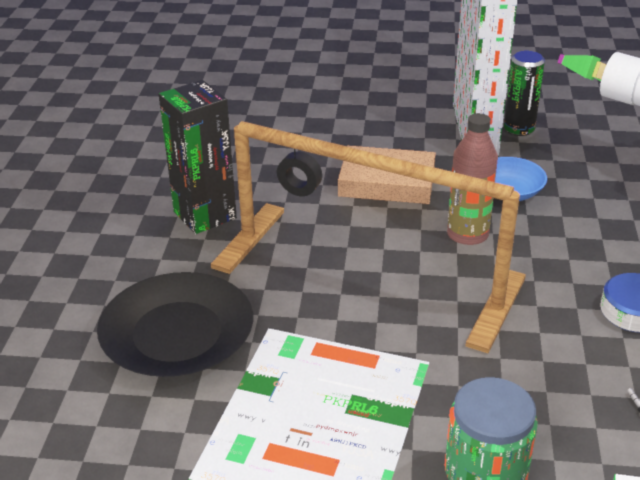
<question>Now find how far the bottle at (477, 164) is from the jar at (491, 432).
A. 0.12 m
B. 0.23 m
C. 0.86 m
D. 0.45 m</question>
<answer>D. 0.45 m</answer>
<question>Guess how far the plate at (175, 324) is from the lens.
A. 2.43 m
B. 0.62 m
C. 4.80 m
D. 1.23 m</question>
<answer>D. 1.23 m</answer>
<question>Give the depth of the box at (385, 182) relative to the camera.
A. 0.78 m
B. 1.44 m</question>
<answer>B. 1.44 m</answer>
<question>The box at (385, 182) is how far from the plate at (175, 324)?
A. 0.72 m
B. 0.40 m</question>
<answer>B. 0.40 m</answer>
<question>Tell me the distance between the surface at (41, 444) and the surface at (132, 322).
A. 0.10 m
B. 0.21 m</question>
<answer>B. 0.21 m</answer>
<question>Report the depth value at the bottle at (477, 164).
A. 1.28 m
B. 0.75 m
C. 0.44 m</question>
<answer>A. 1.28 m</answer>
